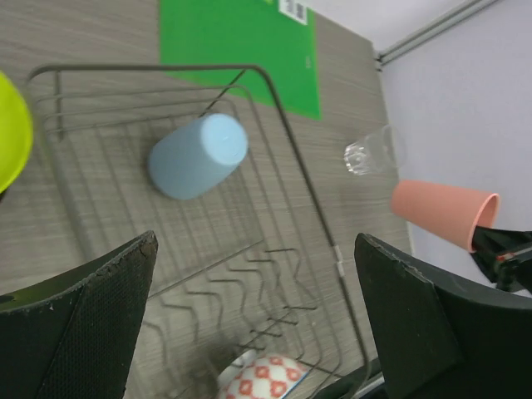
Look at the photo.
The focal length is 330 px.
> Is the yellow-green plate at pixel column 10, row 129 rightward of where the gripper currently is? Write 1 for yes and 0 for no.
0
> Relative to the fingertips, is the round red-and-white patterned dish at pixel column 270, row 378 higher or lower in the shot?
lower
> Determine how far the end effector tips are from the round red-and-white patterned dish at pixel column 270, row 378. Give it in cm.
21.8 cm
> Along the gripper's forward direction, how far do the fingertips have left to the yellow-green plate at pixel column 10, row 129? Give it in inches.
5.6 in
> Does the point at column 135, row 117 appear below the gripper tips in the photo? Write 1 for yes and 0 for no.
0
